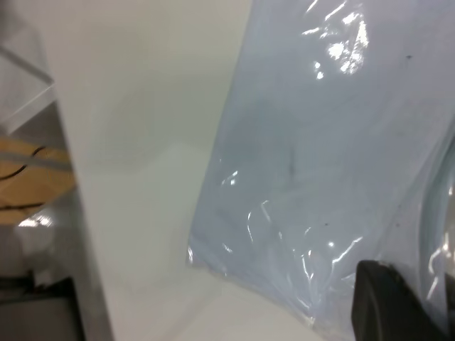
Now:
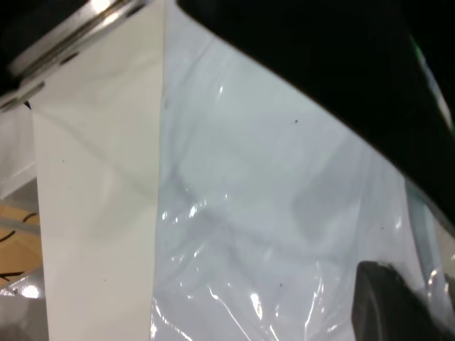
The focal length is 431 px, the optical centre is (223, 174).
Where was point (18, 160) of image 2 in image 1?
[22, 94]
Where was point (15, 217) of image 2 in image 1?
[24, 151]
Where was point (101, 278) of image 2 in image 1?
[139, 200]
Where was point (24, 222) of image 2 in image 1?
[34, 156]
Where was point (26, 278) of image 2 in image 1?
[48, 208]
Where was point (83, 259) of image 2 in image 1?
[119, 184]
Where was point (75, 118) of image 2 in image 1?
[92, 43]
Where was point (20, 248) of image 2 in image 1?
[32, 181]
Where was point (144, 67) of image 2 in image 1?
out of view
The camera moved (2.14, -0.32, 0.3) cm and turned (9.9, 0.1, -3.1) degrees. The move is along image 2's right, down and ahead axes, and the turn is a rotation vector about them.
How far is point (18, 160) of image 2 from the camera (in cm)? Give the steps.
Match in image 1: (22, 94)
Lens distortion: small
With the camera's turn undone = (22, 94) rotated by (-9.9, -0.1, 3.1) degrees = (27, 159)
Shift in x = 27 - 18 = 9 px, too small to triangulate
Depth ~ 106.4 cm
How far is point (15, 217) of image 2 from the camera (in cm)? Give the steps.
Match in image 1: (24, 151)
Lens distortion: small
With the camera's turn undone = (24, 151) rotated by (-9.9, -0.1, 3.1) degrees = (22, 215)
Shift in x = 22 - 15 = 7 px, too small to triangulate
Depth ~ 136.0 cm
